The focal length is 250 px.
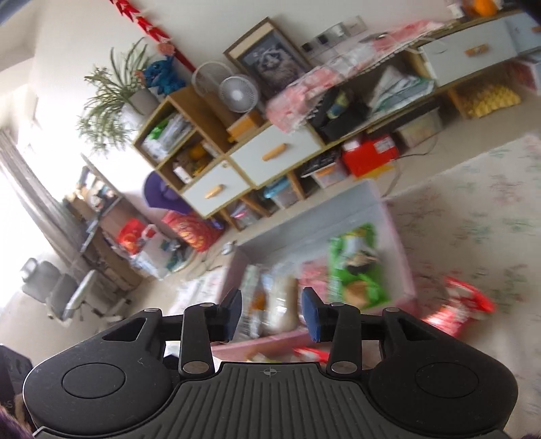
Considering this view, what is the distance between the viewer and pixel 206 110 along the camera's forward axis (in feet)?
3.574

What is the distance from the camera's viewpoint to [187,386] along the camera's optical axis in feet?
0.160

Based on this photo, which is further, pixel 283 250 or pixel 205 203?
pixel 205 203

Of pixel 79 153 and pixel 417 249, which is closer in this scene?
pixel 417 249

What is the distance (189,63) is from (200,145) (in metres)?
0.471

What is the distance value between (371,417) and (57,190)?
3047mm

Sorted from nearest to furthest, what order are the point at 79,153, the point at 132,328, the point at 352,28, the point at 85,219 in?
the point at 132,328 → the point at 352,28 → the point at 79,153 → the point at 85,219

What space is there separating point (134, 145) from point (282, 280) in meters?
1.237

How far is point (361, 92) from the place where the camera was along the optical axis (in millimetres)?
844

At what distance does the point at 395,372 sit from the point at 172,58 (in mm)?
1460

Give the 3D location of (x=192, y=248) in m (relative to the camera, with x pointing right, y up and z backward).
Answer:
(-0.567, -0.110, -1.762)

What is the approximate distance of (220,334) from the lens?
0.091 meters

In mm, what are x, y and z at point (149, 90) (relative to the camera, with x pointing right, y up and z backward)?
(-667, 786, -1111)

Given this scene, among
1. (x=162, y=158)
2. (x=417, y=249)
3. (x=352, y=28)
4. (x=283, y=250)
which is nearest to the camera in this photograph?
(x=417, y=249)

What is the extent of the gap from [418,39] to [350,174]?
2.237ft

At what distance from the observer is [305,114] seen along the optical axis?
893 millimetres

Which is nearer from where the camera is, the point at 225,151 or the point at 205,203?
the point at 225,151

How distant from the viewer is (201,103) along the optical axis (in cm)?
107.2

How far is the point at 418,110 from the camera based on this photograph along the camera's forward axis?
780 millimetres

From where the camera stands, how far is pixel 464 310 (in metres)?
0.142

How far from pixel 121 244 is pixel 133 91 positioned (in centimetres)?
113.3

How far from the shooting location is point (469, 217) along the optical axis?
8.61 inches

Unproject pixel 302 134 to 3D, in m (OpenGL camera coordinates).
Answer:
(0.127, 0.396, -0.961)
